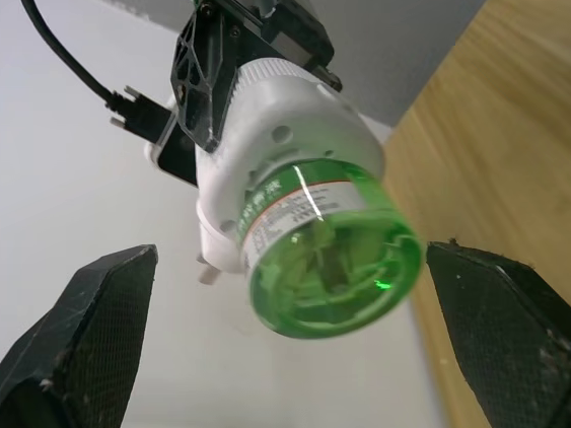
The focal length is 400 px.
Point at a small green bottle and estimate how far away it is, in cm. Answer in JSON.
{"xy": [329, 282], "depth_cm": 10.0}
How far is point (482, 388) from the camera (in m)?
0.078
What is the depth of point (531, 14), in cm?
42.4
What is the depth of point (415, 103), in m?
0.590
